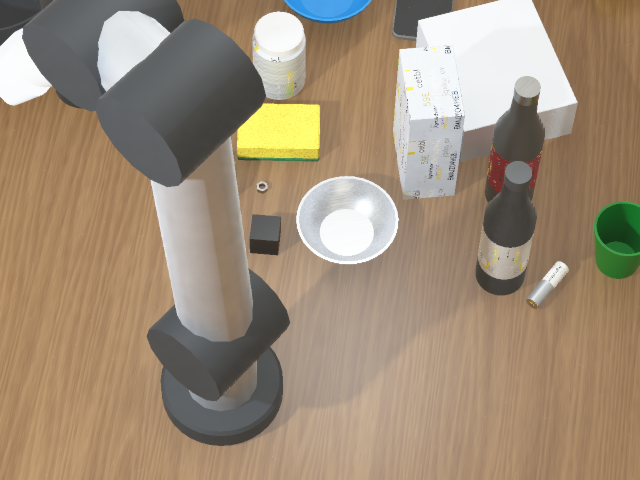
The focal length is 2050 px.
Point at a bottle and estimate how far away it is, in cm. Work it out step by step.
Position in the image: (517, 137)
Opposite edges: (493, 136), (542, 144)
Apparent span = sqrt((542 - 493)^2 + (144 - 136)^2) = 50 px
Physical span: about 5.8 cm
Distance from the camera = focal length * physical span / apparent span = 2050 * 5.8 / 50 = 237.8 cm
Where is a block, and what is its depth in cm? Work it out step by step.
Position in the image: (265, 234)
Opposite edges: (263, 253), (266, 215)
Apparent span = sqrt((266 - 263)^2 + (253 - 215)^2) = 38 px
Physical span: about 4.6 cm
Distance from the camera = focal length * physical span / apparent span = 2050 * 4.6 / 38 = 248.2 cm
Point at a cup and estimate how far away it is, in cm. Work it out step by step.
Position in the image: (618, 239)
Opposite edges: (617, 202), (617, 278)
Apparent span = 278 - 202 = 76 px
Physical span: about 9.3 cm
Distance from the camera = focal length * physical span / apparent span = 2050 * 9.3 / 76 = 250.9 cm
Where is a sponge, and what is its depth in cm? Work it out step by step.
Position in the image: (281, 133)
Opposite edges: (278, 104), (278, 160)
Apparent span = 160 - 104 = 56 px
Physical span: about 7.1 cm
Distance from the camera = focal length * physical span / apparent span = 2050 * 7.1 / 56 = 259.9 cm
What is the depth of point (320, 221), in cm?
249.8
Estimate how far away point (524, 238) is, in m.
2.347
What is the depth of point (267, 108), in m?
2.549
